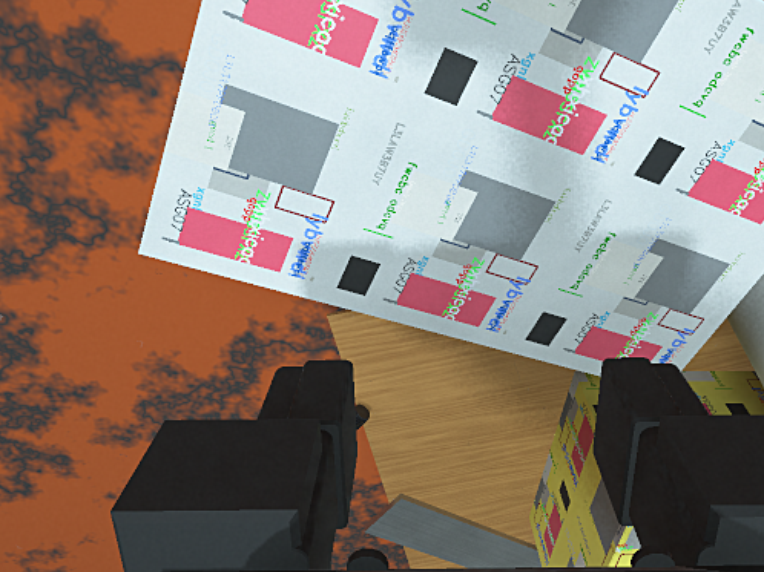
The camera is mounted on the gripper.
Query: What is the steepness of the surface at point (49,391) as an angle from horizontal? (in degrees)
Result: approximately 0°
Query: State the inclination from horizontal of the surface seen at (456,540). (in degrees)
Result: approximately 0°
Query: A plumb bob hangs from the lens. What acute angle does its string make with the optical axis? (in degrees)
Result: approximately 37°
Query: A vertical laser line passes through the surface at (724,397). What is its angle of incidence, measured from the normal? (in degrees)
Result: approximately 90°
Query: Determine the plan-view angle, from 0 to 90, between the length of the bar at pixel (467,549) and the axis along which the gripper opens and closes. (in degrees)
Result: approximately 38°
